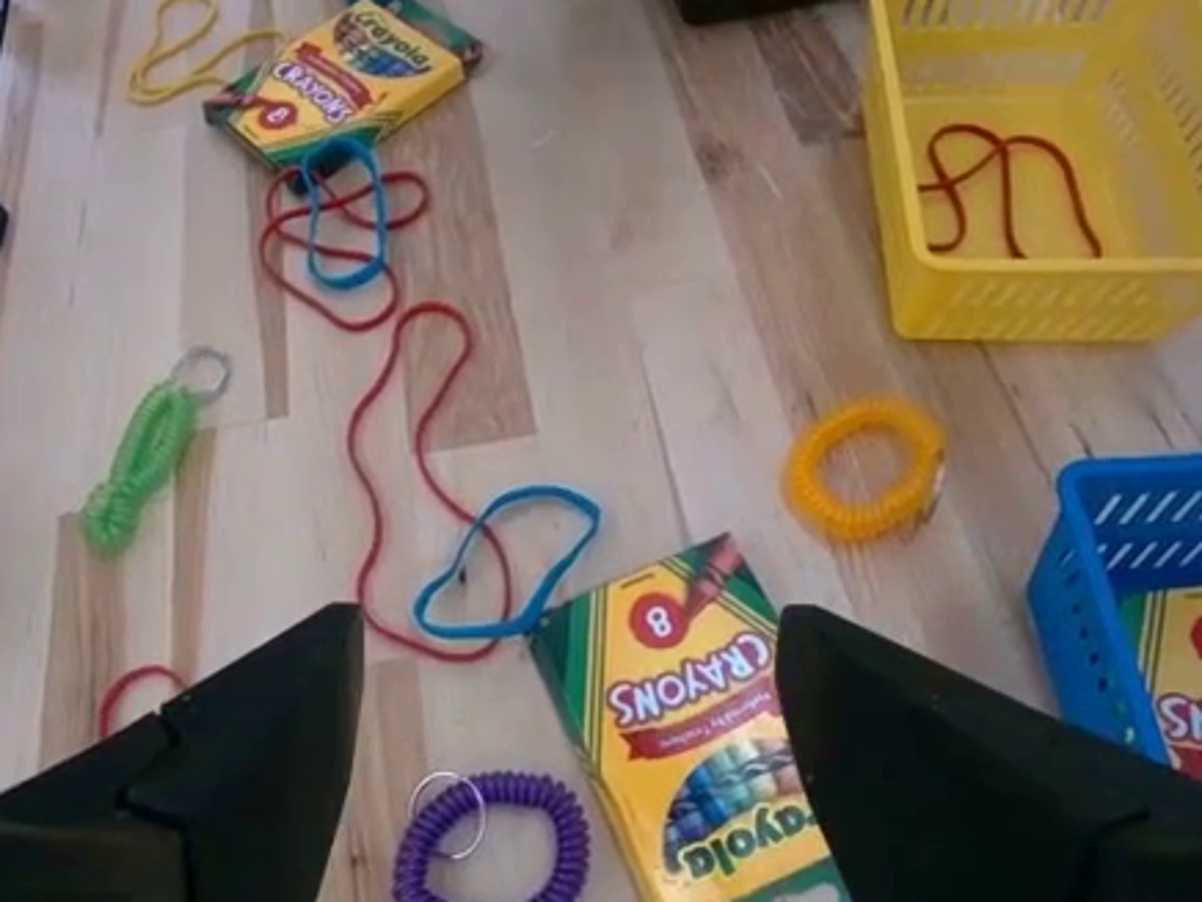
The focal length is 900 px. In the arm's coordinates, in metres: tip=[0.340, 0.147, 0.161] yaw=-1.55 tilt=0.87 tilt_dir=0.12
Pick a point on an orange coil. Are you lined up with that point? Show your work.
Orange coil: pixel (869, 467)
Going straight down, the gripper lands at: (587, 833)
Error right in the picture ≈ 0.101 m
Error up in the picture ≈ 0.118 m
Picture right, in the arm's axes = (cos(yaw), sin(yaw)) = (cos(-1.55), sin(-1.55)) = (0.021, -1.000)
Picture up, in the arm's axes = (-sin(yaw), cos(yaw)) = (1.000, 0.021)
Move = error right * picture right + error up * picture up = 0.101 * (0.021, -1.000) + 0.118 * (1.000, 0.021) = (0.120, -0.099) m
Target = tip + move = (0.340, 0.147) + (0.120, -0.099) = (0.460, 0.048) m
Distance to move = sqrt(0.120^2 + (-0.099)^2) = 0.156 m
Lined up (within 0.02 m)? 0.156 >= 0.02, so no
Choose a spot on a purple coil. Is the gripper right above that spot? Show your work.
Purple coil: pixel (492, 856)
Going straight down, the gripper lands at: (587, 833)
Error right in the picture ≈ -0.028 m
Error up in the picture ≈ -0.005 m
Picture right, in the arm's axes = (cos(yaw), sin(yaw)) = (cos(-1.55), sin(-1.55)) = (0.021, -1.000)
Picture up, in the arm's axes = (-sin(yaw), cos(yaw)) = (1.000, 0.021)
Move = error right * picture right + error up * picture up = -0.028 * (0.021, -1.000) + (-0.005) * (1.000, 0.021) = (-0.006, 0.028) m
Target = tip + move = (0.340, 0.147) + (-0.006, 0.028) = (0.334, 0.175) m
Distance to move = sqrt((-0.006)^2 + 0.028^2) = 0.029 m
Lined up (within 0.02 m)? 0.029 >= 0.02, so no
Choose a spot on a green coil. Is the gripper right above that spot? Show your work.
Green coil: pixel (141, 464)
Going straight down, the gripper lands at: (587, 833)
Error right in the picture ≈ -0.157 m
Error up in the picture ≈ 0.128 m
Picture right, in the arm's axes = (cos(yaw), sin(yaw)) = (cos(-1.55), sin(-1.55)) = (0.021, -1.000)
Picture up, in the arm's axes = (-sin(yaw), cos(yaw)) = (1.000, 0.021)
Move = error right * picture right + error up * picture up = -0.157 * (0.021, -1.000) + 0.128 * (1.000, 0.021) = (0.125, 0.160) m
Target = tip + move = (0.340, 0.147) + (0.125, 0.160) = (0.465, 0.307) m
Distance to move = sqrt(0.125^2 + 0.160^2) = 0.203 m
Lined up (within 0.02 m)? 0.203 >= 0.02, so no
